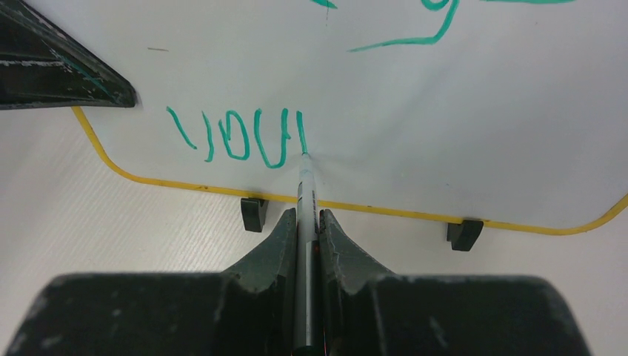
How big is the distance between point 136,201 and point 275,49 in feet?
0.588

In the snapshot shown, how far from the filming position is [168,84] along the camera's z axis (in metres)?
0.182

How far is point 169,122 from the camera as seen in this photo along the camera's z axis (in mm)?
201

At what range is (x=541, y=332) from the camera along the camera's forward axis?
0.030 meters

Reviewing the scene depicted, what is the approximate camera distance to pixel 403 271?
248 mm

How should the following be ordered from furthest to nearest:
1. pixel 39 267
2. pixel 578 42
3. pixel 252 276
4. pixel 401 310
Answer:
pixel 39 267
pixel 578 42
pixel 252 276
pixel 401 310

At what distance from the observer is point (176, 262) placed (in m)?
0.250

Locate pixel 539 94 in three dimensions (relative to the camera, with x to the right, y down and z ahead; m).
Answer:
(0.111, -0.041, 0.155)

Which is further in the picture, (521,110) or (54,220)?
(54,220)

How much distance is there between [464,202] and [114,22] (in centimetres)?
22.9

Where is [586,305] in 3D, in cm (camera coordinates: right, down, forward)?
(21.1, 9.7, 24.4)

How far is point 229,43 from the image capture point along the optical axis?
0.159 metres

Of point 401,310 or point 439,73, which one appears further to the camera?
point 439,73

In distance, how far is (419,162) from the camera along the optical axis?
0.195 metres

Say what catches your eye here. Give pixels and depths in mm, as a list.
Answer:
- slim marker (304, 186): 166 mm

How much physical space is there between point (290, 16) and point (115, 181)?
204 millimetres

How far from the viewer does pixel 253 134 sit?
0.650ft

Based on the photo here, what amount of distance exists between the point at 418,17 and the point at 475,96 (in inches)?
2.00
